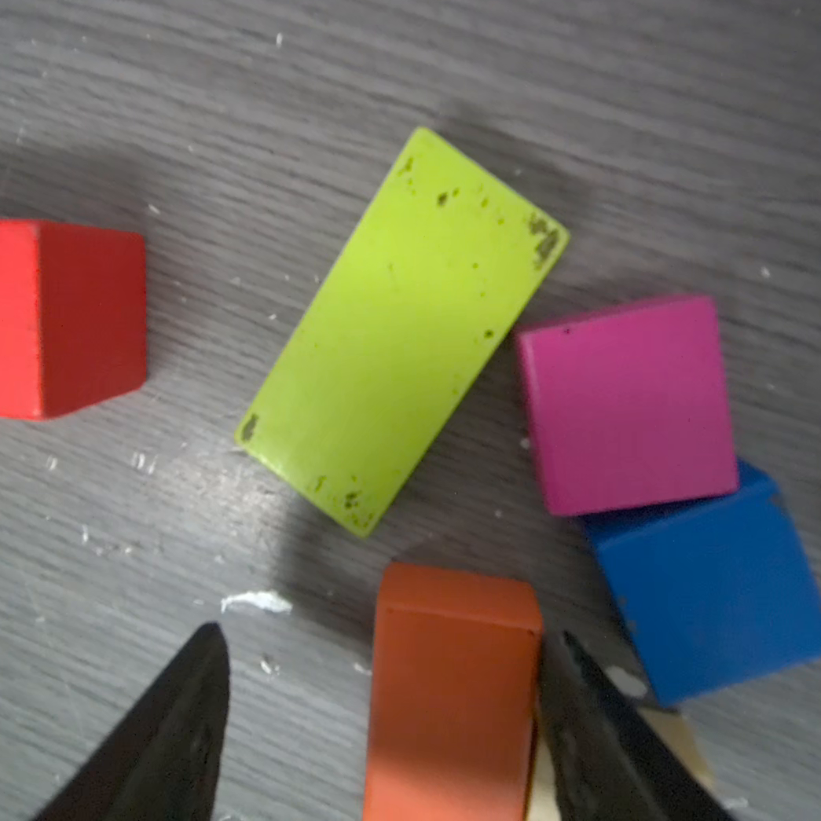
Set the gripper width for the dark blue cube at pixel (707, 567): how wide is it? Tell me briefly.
Somewhere near 29 millimeters.
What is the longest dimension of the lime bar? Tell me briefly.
60 millimeters end to end.
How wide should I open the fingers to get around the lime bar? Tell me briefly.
29 millimeters, roughly.
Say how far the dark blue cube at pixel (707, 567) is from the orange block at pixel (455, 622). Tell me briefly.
I get 42 millimeters.
